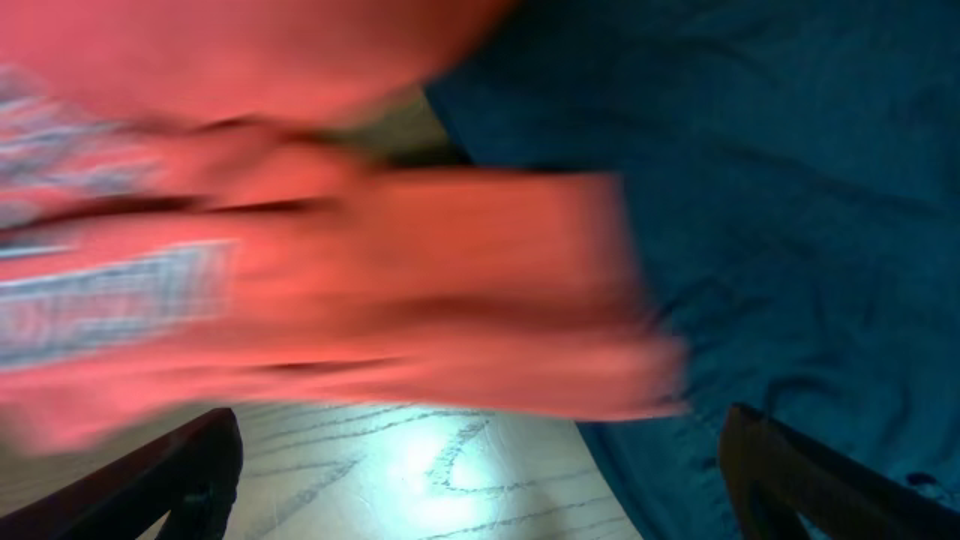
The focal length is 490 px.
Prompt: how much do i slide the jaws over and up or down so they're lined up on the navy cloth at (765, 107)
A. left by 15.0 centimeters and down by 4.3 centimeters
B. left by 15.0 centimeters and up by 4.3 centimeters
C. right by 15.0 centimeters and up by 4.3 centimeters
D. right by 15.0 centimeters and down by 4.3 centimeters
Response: C

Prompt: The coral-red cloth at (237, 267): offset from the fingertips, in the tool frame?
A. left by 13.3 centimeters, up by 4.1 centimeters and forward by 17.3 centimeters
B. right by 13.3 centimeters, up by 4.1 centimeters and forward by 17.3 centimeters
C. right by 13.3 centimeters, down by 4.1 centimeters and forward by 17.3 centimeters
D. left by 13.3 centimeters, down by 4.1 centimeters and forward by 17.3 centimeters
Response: D

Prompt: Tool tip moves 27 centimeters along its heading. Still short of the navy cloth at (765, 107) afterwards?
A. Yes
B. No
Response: B

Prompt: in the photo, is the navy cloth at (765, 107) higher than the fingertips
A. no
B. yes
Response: B

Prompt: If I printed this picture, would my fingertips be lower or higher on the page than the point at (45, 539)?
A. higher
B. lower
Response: A

